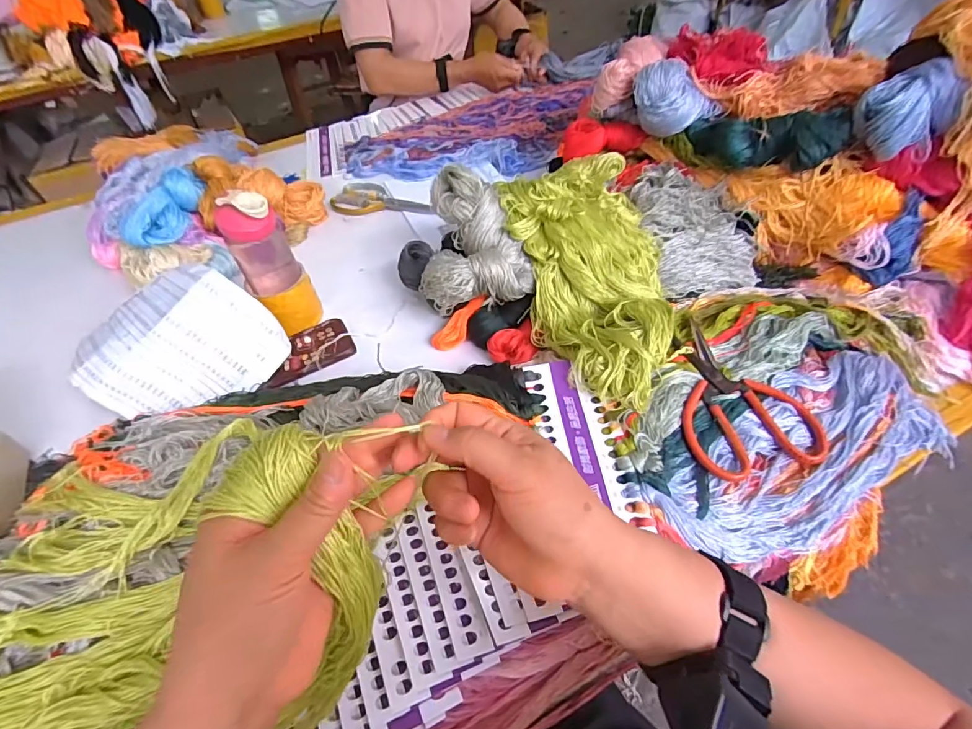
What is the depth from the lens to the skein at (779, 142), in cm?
65.3
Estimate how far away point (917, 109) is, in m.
0.544
